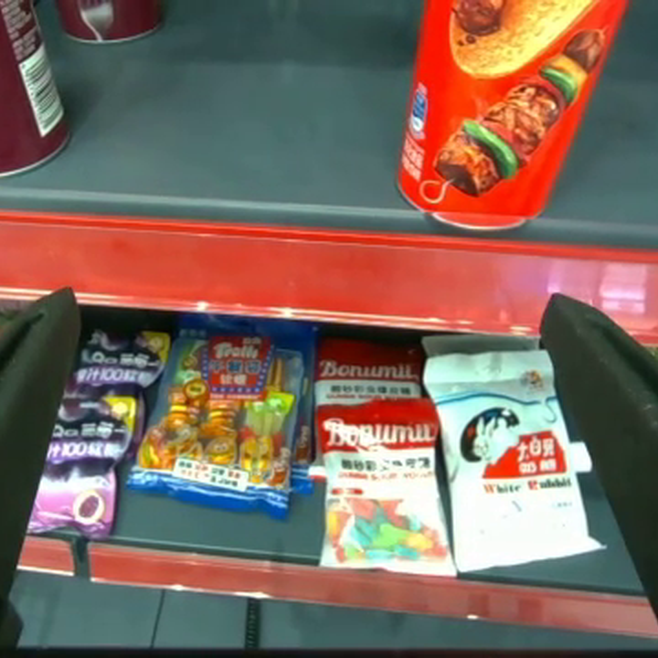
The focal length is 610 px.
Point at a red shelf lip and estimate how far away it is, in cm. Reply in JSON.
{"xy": [423, 594], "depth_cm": 56.8}
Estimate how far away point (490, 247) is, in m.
0.241
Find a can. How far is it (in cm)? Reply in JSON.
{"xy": [512, 53], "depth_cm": 19.6}
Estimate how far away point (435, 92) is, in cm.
22.1
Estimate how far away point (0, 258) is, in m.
0.270
